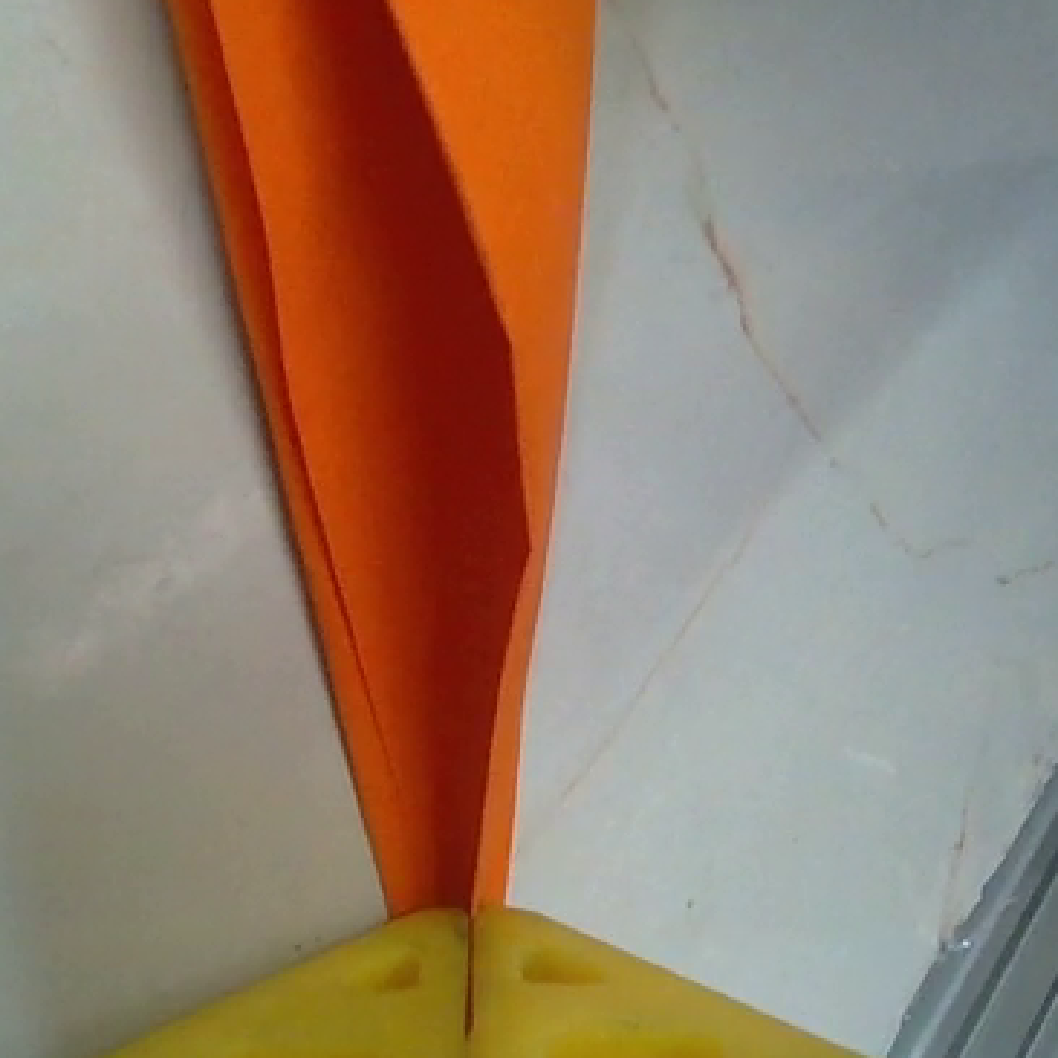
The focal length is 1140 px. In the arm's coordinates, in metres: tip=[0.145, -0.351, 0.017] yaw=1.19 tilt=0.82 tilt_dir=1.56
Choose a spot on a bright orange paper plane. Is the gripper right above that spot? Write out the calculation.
Bright orange paper plane: at (409, 380)
Going straight down, the gripper lands at: (447, 961)
Offset right in the picture ≈ -0.008 m
Offset up in the picture ≈ 0.049 m
Picture right, in the arm's axes = (cos(yaw), sin(yaw)) = (cos(1.19), sin(1.19)) = (0.372, 0.928)
Picture up, in the arm's axes = (-sin(yaw), cos(yaw)) = (-0.928, 0.372)
Move = offset right × picture right + offset up × picture up = -0.008 × (0.372, 0.928) + 0.049 × (-0.928, 0.372) = (-0.048, 0.011) m
Goal = tip + move = (0.145, -0.351) + (-0.048, 0.011) = (0.097, -0.340) m
Length of the move = √((-0.048)² + 0.011²) = 0.049 m
Lined up (within 0.02 m)? 0.049 ≥ 0.02, so no
